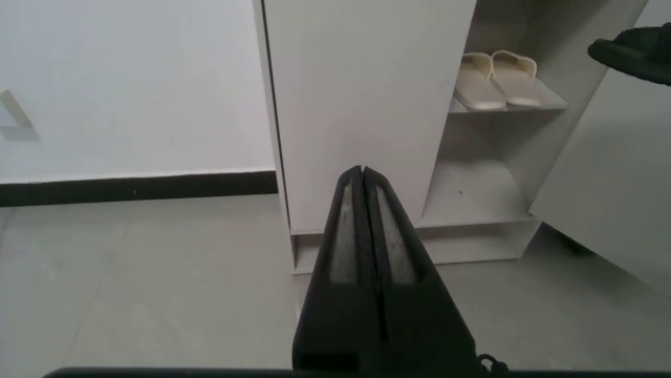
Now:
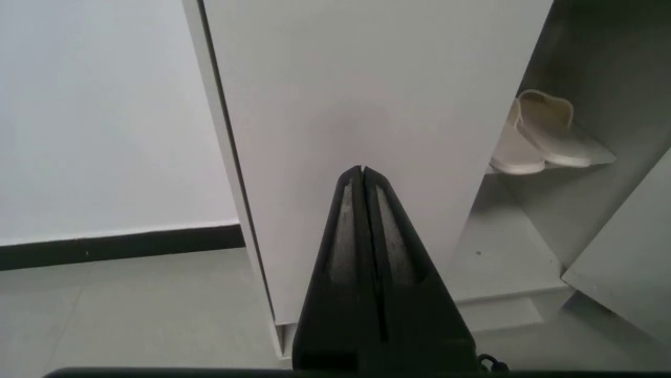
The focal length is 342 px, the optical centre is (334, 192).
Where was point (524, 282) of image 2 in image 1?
[496, 212]
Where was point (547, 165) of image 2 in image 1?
[509, 106]
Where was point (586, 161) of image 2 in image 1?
[538, 101]
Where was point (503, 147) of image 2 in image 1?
[471, 90]
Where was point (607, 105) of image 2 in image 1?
[560, 62]
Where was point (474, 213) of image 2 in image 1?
[460, 163]
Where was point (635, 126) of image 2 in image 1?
[578, 76]
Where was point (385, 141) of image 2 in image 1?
[378, 63]
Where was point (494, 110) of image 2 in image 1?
[454, 43]
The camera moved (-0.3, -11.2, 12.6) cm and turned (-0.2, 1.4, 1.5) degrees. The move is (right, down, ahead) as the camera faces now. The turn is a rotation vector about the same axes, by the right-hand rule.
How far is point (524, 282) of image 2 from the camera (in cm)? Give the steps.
Match in image 1: (496, 212)
Lens distortion: small
With the camera's turn undone = (496, 212) rotated by (0.2, -1.4, -1.5) degrees = (486, 206)
Disparity in y = 206 - 282 = -76 px
Pixels from centre = 206 - 192 = 14 px
Depth = (focal length * move down - pixels from centre * move ahead) / disparity = (342 * (-11.2) - 14 * 12.6) / (-76) = (-3830.4 - 176.4) / (-76) = -4006.8 / (-76) = 52.7 cm
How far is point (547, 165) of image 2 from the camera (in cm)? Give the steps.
Match in image 1: (509, 106)
Lens distortion: small
With the camera's turn undone = (509, 106) rotated by (0.2, -1.4, -1.5) degrees = (496, 101)
Disparity in y = 101 - 165 = -64 px
Pixels from centre = 101 - 192 = -91 px
Depth = (focal length * move down - pixels from centre * move ahead) / disparity = (342 * (-11.2) - (-91) * 12.6) / (-64) = (-3830.4 - (-1146.6)) / (-64) = -2683.8 / (-64) = 41.9 cm
